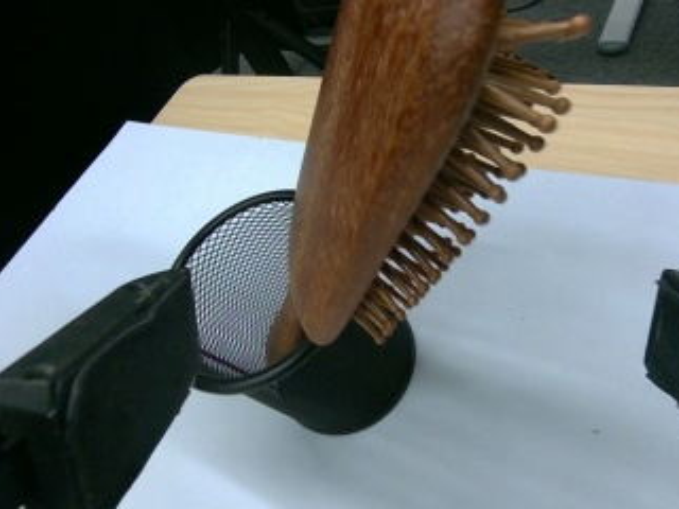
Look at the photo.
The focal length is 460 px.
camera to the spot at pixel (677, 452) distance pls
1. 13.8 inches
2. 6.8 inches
2
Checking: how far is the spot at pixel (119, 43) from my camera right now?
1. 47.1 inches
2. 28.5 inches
1
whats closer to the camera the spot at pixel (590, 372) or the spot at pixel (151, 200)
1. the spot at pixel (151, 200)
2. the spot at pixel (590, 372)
2
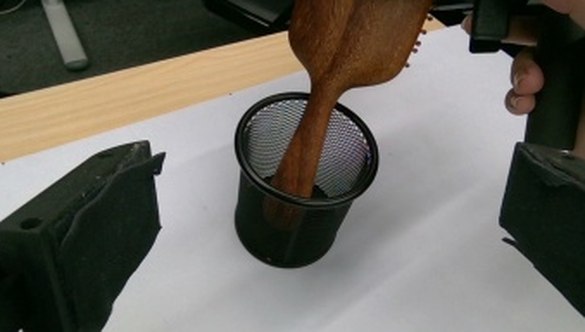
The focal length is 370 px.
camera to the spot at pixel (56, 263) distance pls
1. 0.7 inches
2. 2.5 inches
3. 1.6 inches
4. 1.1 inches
2
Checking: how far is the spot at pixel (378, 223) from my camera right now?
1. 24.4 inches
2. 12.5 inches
2
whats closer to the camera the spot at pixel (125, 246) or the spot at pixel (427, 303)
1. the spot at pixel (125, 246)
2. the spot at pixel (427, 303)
1
